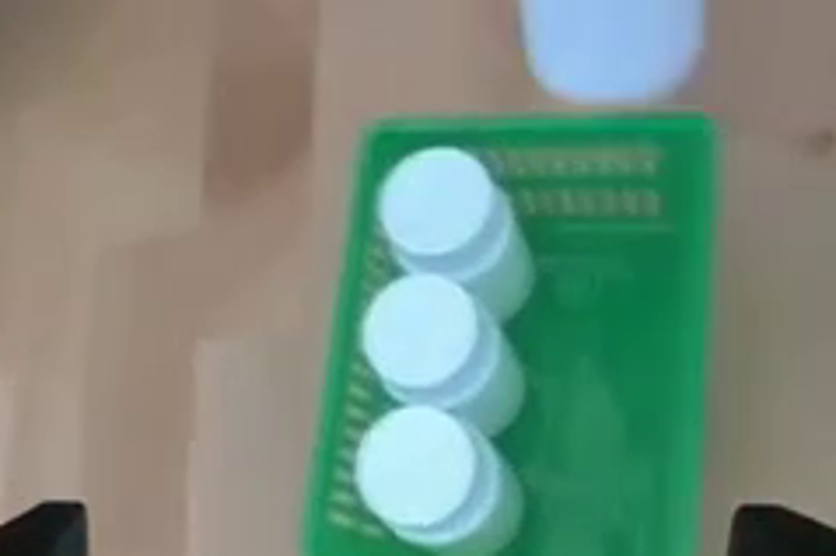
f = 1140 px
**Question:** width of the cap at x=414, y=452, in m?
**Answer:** about 0.035 meters

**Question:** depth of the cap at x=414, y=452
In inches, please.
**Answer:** about 13.0 inches

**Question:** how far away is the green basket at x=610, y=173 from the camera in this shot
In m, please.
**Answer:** about 0.368 meters

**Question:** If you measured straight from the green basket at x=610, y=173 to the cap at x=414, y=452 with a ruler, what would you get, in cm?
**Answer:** about 11.8 centimeters

